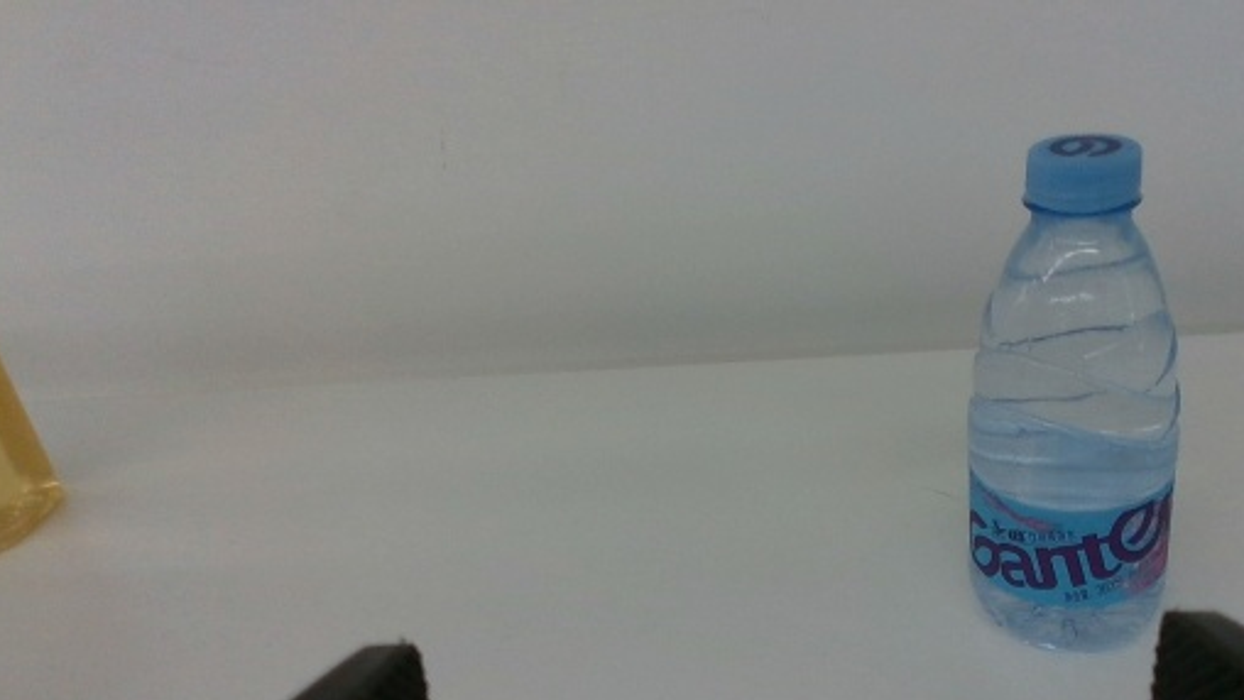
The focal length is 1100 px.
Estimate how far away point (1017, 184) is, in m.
0.611
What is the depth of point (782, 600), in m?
0.421
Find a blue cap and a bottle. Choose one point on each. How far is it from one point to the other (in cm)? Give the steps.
Blue cap: pixel (1083, 167), depth ≈ 30.5 cm
Bottle: pixel (1073, 414), depth ≈ 32.7 cm
Gap in the image plane ≈ 6.7 cm
Depth gap = 32.7 - 30.5 = 2.2 cm
Straight-line distance = √(gap in the image plane² + depth gap²) = √(6.7² + 2.2²) = 7.1 cm
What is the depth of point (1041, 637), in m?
0.360
